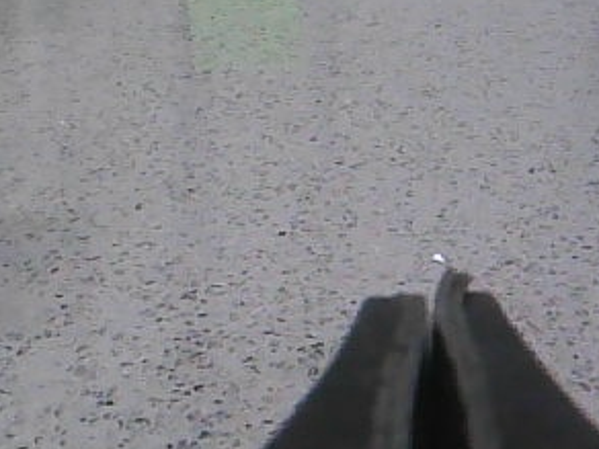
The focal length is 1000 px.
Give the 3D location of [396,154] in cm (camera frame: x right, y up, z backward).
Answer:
(3.3, 2.4, -34.6)

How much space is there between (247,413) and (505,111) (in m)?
0.185

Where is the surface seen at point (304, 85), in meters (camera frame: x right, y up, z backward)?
(0.002, 0.056, -0.404)

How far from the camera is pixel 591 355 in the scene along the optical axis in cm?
24.6

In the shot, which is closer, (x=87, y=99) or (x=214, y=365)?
(x=214, y=365)

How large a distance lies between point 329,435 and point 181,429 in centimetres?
15.6

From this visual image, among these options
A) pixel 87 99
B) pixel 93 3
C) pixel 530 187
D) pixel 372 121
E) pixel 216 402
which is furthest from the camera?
pixel 93 3

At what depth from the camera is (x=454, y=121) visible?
36.8 centimetres

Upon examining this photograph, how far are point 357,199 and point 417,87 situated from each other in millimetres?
97

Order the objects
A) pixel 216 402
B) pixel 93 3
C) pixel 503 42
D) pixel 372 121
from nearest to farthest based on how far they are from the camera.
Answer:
1. pixel 216 402
2. pixel 372 121
3. pixel 503 42
4. pixel 93 3

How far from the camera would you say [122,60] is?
1.434 ft

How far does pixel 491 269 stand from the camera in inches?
11.09

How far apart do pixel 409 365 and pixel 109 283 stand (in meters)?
0.198

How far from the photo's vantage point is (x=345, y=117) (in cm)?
37.5

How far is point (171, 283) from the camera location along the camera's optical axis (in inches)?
11.22

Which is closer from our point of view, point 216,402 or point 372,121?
point 216,402

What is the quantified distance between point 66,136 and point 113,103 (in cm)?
3.1

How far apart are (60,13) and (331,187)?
0.744ft

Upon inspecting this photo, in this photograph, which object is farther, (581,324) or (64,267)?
(64,267)

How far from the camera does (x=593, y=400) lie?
23.2 cm

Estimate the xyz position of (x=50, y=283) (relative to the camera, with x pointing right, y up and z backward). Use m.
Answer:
(-0.067, -0.015, -0.288)

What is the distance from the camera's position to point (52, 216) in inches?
12.65

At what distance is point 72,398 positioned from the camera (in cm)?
24.6
